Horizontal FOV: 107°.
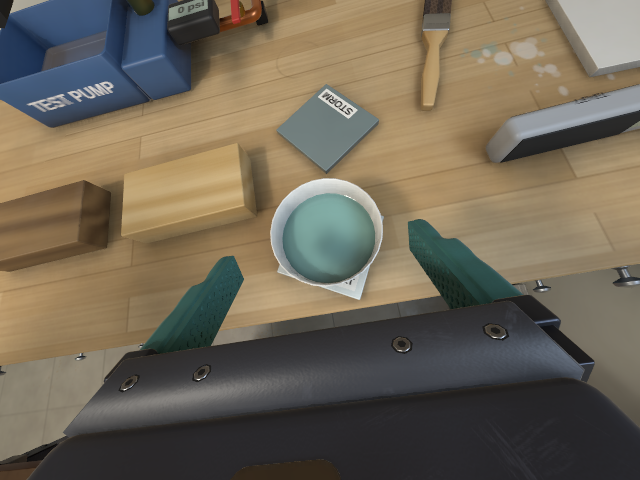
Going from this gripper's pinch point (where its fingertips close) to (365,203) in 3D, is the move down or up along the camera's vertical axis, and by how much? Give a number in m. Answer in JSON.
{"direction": "up", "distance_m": 0.044}

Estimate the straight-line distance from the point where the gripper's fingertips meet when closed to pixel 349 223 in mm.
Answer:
95

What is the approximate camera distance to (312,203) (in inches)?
9.89

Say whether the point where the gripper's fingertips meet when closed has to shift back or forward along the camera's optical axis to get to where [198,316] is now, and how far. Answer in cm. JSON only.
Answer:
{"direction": "back", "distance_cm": 4.4}

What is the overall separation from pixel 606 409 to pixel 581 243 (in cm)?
30.7

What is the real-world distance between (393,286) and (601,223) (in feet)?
0.733

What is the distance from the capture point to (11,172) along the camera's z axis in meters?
0.399

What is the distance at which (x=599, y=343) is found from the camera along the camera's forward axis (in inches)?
27.70

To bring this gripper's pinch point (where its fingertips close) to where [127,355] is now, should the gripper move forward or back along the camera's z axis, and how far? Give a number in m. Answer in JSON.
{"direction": "back", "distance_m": 0.067}

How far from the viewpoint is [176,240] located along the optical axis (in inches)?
12.47

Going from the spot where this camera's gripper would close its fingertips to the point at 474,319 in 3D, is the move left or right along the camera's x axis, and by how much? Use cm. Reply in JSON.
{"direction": "right", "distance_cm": 3.7}

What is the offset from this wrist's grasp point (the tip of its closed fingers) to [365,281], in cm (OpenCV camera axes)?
(5.1, 3.9, 11.4)

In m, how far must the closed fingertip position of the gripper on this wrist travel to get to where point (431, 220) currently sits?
0.179

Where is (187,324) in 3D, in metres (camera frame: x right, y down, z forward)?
(-0.057, 0.036, 0.101)

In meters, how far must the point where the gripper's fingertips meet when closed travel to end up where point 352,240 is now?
0.088

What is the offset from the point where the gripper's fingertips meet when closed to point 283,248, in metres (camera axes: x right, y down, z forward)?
(-0.038, 0.001, 0.090)

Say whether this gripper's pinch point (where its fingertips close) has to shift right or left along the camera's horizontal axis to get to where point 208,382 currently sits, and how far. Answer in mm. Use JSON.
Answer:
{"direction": "left", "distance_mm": 28}

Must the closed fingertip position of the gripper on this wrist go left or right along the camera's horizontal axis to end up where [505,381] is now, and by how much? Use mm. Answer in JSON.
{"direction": "right", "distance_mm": 34}

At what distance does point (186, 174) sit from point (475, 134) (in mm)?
363

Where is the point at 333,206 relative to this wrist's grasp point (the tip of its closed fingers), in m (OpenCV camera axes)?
(0.014, -0.043, 0.094)
